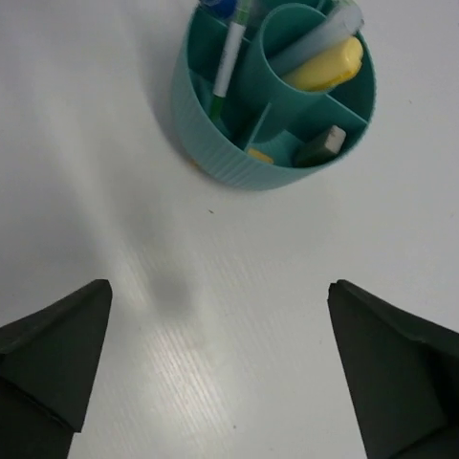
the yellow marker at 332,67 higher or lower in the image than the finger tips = higher
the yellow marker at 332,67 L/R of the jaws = right
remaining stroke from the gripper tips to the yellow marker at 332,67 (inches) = 5.9
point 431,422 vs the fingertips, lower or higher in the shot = lower
